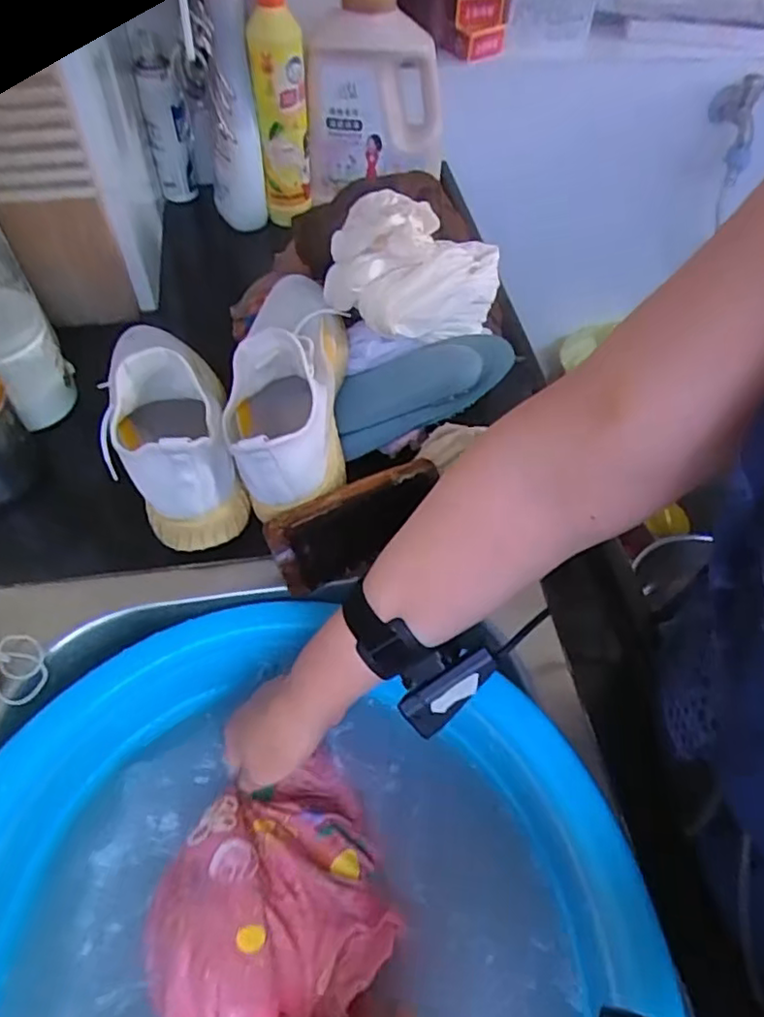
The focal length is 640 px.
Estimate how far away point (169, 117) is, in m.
0.73
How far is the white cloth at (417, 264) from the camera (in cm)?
56.6
